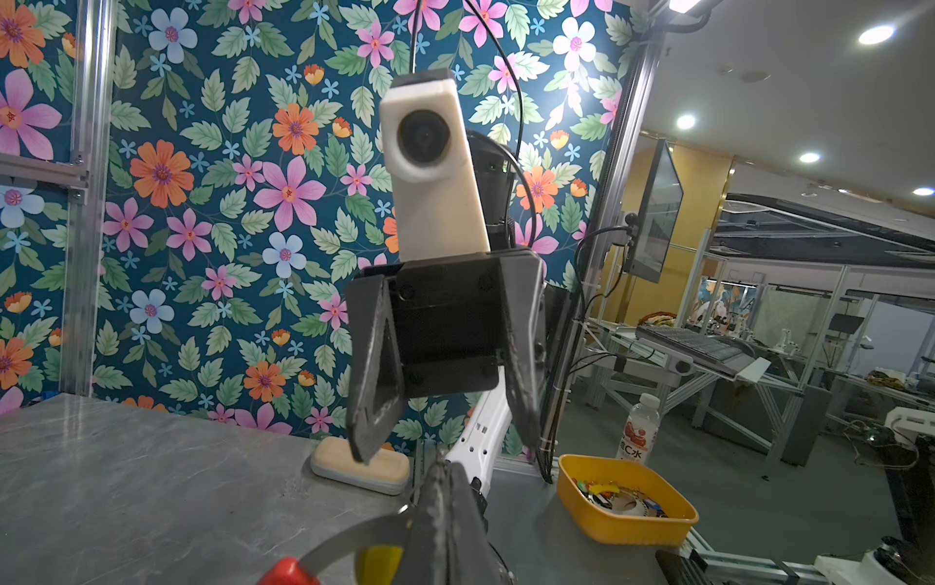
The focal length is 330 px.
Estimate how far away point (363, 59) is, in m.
0.634
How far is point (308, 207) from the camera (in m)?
0.676
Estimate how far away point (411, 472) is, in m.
0.648
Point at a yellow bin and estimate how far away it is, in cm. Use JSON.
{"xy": [611, 529], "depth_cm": 56.3}
